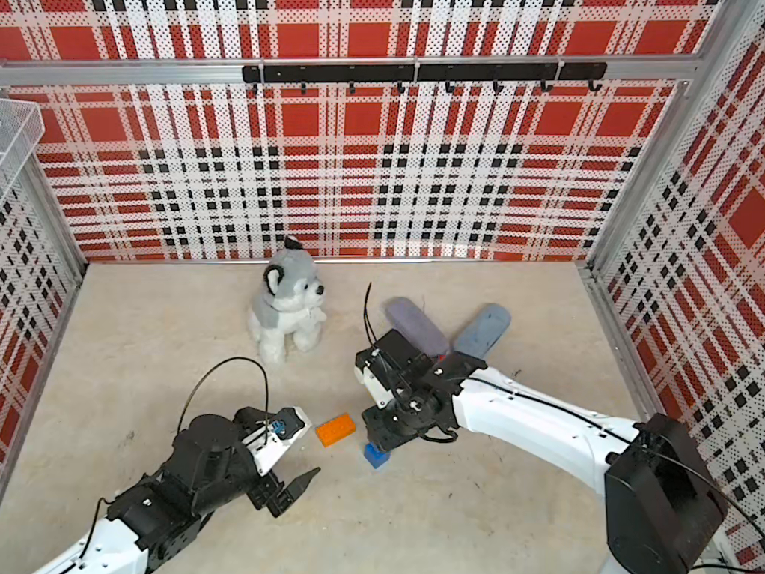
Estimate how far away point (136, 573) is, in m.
0.55
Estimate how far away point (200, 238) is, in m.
1.25
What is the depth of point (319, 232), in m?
1.25
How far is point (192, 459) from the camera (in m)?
0.59
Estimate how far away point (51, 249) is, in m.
1.18
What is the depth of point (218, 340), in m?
1.11
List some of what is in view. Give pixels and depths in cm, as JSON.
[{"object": "grey white husky plush", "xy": [287, 314], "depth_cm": 100.3}]
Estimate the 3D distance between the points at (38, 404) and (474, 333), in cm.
83.8
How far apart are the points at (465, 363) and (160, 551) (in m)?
0.39
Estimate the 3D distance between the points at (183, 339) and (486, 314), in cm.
61.5
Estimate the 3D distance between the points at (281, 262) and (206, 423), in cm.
38.8
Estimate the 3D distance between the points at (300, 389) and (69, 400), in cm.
43.2
